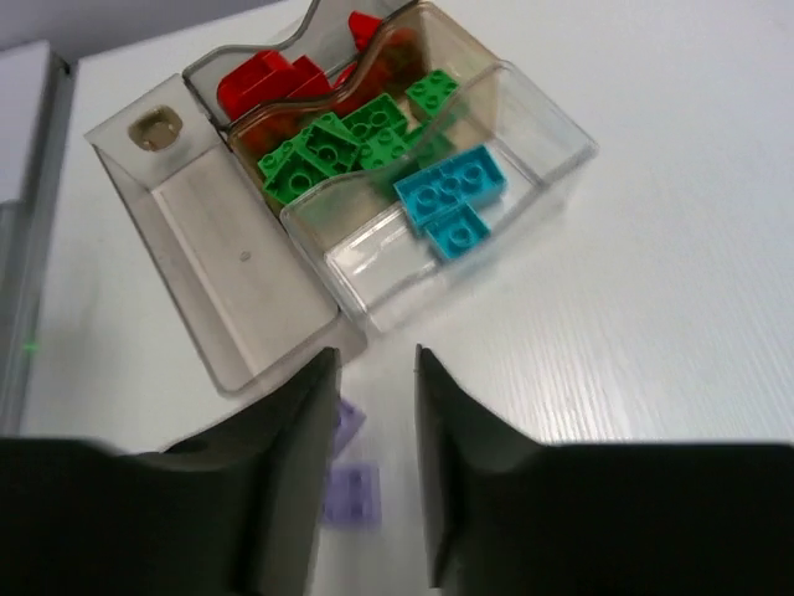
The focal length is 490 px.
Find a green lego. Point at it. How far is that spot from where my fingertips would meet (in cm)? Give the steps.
Where the fingertips would meet: pixel (376, 359), depth ≈ 14.9 cm
Green lego: pixel (428, 93), depth ≈ 34.3 cm
Forward = object depth − fingertip depth = 34.3 − 14.9 = 19.4 cm
Right of the fingertips ≈ 2.8 cm
Down from the fingertips ≈ -16.7 cm
Straight-line distance = √(forward² + right² + down²) = √(19.4² + 2.8² + (-16.7)²) = 25.8 cm
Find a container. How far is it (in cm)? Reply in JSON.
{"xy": [266, 291], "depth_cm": 33.8}
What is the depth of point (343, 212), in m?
0.306
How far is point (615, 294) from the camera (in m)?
0.289
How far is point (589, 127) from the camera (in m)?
0.332
